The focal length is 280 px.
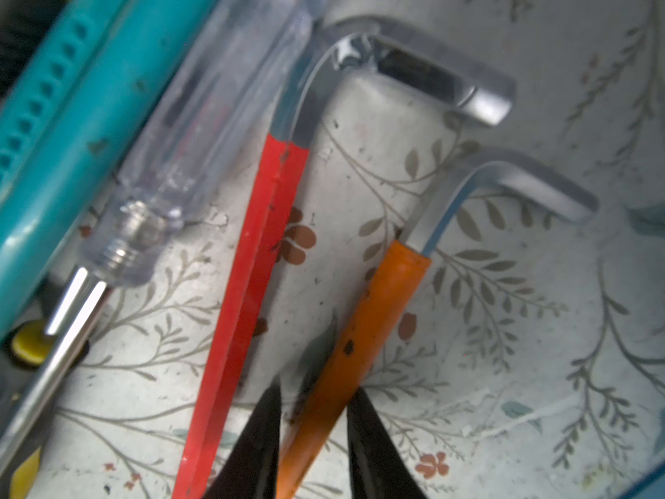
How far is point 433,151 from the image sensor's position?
0.08 metres

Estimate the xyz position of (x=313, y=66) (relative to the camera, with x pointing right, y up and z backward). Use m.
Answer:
(-0.004, 0.037, -0.060)

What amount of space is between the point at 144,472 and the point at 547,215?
0.16 m

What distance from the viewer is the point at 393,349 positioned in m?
0.10

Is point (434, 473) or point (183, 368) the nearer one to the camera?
point (183, 368)

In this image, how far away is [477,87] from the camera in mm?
68

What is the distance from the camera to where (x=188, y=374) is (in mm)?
89

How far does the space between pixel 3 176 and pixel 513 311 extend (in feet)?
0.46

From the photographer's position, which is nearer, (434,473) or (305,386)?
(305,386)

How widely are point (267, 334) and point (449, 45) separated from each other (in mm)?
88

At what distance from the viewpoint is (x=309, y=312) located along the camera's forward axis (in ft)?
0.28

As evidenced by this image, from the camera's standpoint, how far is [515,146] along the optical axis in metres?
0.08

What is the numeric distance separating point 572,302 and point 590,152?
0.147ft

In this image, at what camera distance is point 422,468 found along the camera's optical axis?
0.12 meters

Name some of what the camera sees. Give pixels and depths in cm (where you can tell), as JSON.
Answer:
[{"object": "red hex key", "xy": [259, 259], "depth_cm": 7.0}, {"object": "teal knife", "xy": [39, 173], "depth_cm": 5.0}, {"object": "clear-handled screwdriver", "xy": [198, 129]}, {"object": "orange hex key", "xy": [380, 311], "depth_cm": 7.9}]

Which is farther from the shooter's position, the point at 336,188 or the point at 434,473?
the point at 434,473

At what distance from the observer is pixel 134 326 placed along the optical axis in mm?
81

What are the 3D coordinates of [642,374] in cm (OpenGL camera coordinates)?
(11.3, -4.3, -11.2)
